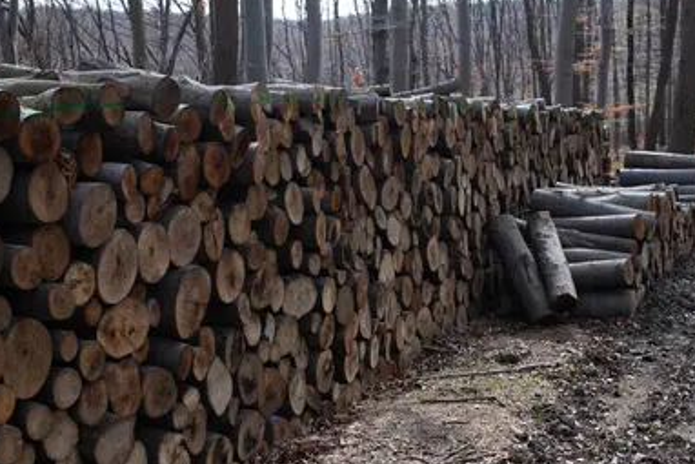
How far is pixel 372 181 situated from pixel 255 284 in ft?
5.64

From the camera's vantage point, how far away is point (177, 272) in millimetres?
4036

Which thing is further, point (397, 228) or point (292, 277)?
point (397, 228)

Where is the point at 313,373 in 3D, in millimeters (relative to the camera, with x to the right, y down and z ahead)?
(-201, 845, 5240)

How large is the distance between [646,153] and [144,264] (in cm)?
1054

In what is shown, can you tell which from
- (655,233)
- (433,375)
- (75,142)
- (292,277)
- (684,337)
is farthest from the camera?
(655,233)

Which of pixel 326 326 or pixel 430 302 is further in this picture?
pixel 430 302

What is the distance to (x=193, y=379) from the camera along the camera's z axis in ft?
13.5

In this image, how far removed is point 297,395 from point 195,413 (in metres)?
1.03

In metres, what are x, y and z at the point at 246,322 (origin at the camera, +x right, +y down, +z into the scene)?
(-0.52, 0.47, 4.53)

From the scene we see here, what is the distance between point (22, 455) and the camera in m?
3.18

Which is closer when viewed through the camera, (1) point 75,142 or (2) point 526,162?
(1) point 75,142

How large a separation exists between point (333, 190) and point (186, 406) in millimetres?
1894

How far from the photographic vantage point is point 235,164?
450cm

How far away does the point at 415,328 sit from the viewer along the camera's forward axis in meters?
6.69

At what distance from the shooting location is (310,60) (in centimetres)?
1585

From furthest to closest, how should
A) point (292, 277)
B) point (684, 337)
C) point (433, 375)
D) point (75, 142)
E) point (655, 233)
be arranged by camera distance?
point (655, 233), point (684, 337), point (433, 375), point (292, 277), point (75, 142)

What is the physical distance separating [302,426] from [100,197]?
7.25ft

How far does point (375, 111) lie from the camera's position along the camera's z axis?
6.10m

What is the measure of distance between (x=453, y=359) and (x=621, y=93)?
46.2m

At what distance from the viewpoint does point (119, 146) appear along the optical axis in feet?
12.3

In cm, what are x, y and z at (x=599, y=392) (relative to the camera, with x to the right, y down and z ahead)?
(170, 108, 597)

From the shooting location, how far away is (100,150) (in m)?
3.60
